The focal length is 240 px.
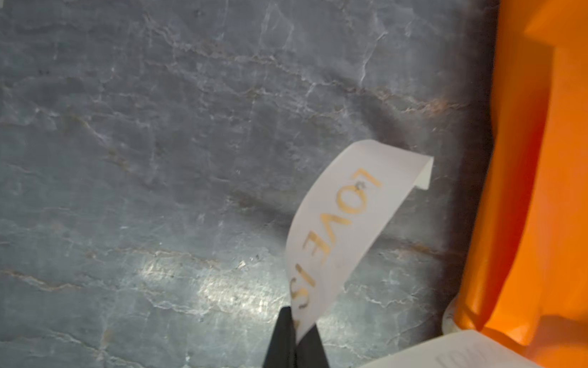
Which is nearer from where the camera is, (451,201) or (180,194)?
(180,194)

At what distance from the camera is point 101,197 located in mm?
135

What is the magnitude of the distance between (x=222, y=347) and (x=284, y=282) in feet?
0.184

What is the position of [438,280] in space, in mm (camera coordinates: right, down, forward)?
(113, 70, 190)

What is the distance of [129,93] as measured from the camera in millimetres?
134

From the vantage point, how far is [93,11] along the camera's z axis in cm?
12.7

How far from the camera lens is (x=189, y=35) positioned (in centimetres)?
13.8

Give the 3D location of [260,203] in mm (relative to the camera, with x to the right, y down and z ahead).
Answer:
(-22, 12, 155)

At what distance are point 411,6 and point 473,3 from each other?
0.051 m

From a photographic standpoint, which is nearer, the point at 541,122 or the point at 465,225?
the point at 541,122

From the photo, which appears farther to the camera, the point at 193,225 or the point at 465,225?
the point at 465,225

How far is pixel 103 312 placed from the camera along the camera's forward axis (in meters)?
0.141

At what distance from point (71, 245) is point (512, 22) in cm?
29.4

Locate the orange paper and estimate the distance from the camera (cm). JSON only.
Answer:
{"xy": [553, 195], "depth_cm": 15.3}

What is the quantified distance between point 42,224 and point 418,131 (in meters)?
0.241

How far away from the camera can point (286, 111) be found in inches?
6.05

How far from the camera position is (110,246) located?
139mm

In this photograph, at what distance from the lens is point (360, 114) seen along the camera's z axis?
0.539ft
